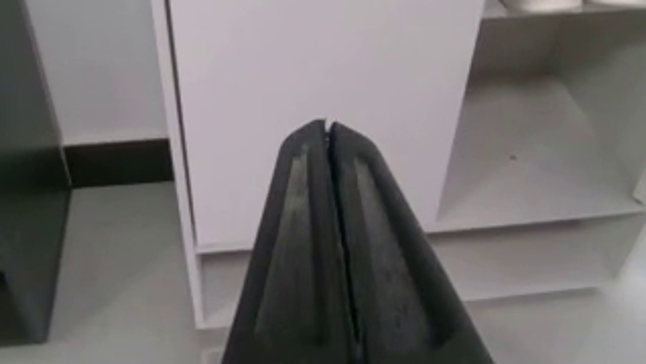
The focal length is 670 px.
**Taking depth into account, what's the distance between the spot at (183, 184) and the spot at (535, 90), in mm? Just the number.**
487

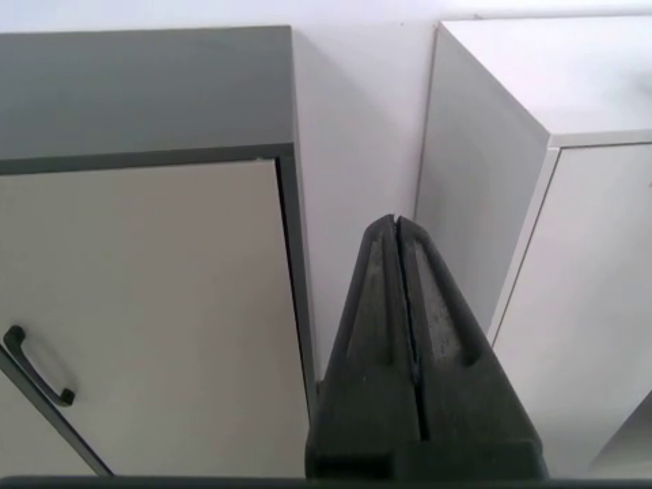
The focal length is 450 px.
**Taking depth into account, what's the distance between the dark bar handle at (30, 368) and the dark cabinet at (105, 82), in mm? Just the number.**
237

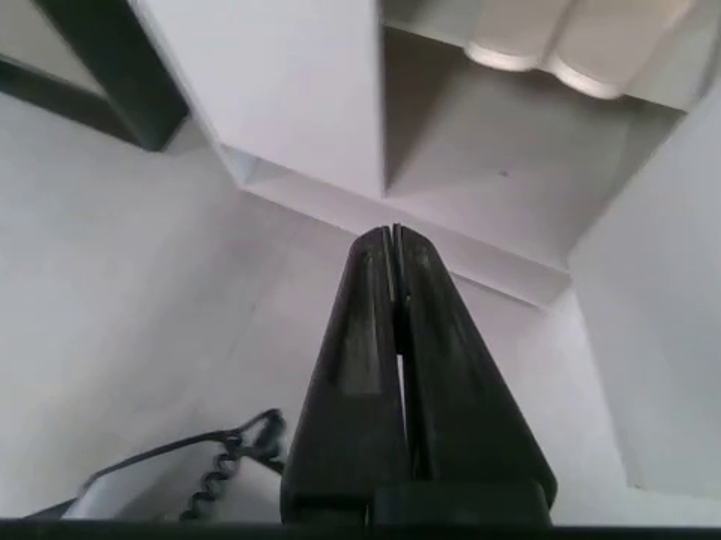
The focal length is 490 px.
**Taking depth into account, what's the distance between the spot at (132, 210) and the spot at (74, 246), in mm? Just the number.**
122

